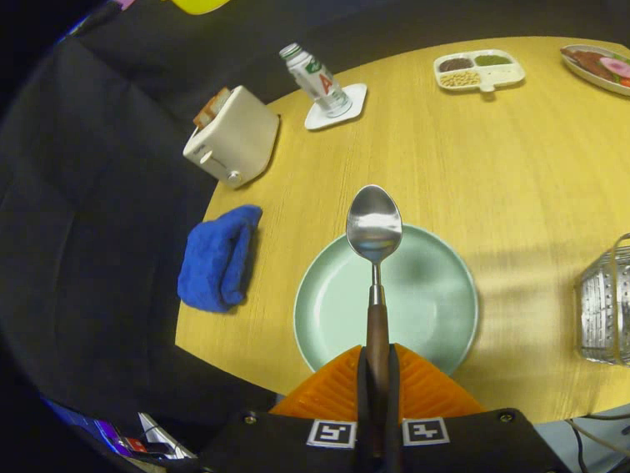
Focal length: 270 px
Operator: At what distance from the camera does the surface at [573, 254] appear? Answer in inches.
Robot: 6.3 inches
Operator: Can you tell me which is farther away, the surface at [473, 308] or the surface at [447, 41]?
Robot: the surface at [447, 41]
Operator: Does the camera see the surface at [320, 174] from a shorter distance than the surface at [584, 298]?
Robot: no
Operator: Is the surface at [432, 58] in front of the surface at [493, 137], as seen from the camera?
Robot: no
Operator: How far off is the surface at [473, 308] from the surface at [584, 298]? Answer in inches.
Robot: 4.1 inches
